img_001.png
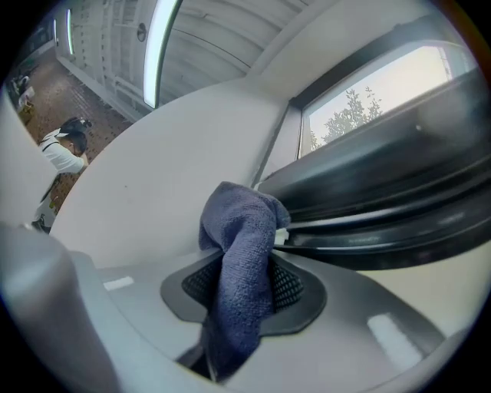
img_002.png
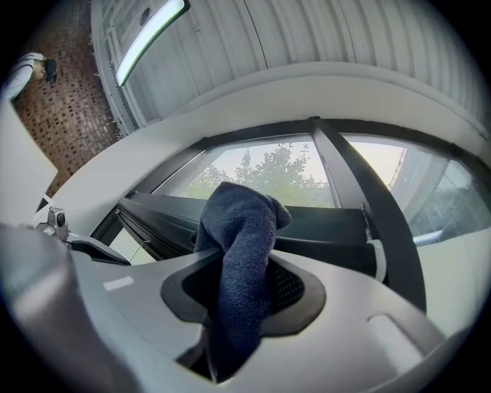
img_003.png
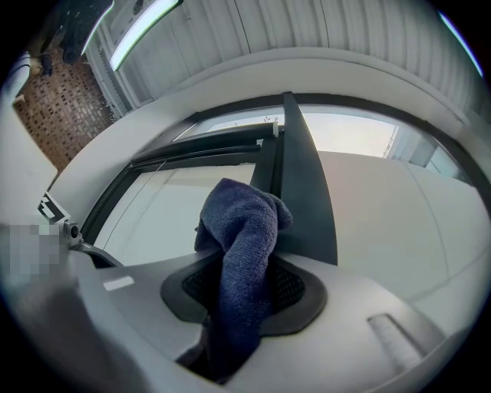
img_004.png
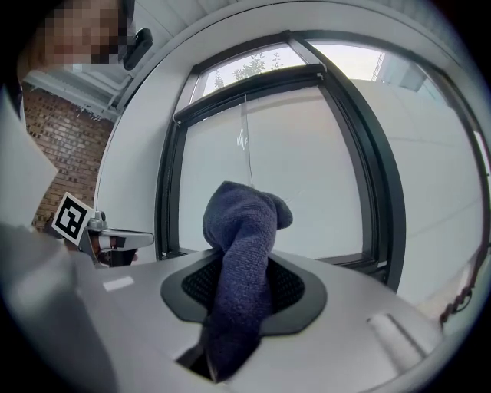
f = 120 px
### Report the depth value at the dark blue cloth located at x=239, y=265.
Maybe 6.5 centimetres.

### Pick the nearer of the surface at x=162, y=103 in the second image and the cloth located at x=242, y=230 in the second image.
The cloth located at x=242, y=230 in the second image, it seems.

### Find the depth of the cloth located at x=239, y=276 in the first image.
Estimated at 7.4 centimetres.

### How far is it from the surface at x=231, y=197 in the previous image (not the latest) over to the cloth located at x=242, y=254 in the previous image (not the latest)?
Around 5.0 centimetres, point to point.

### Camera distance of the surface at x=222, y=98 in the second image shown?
71.8 centimetres or so.

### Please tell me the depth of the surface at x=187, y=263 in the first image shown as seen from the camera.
It's about 6.9 centimetres away.

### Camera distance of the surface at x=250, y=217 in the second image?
Somewhere near 9.5 centimetres.

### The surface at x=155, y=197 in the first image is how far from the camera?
The depth is 15.5 centimetres.

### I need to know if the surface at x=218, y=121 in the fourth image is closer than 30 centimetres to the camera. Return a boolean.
False

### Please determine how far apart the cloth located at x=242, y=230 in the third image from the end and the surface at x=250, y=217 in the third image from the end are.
Around 1.3 centimetres, point to point.

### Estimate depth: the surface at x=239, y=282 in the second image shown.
Its depth is about 7.4 centimetres.

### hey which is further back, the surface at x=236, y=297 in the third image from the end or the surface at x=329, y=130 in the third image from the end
The surface at x=329, y=130 in the third image from the end, by depth.

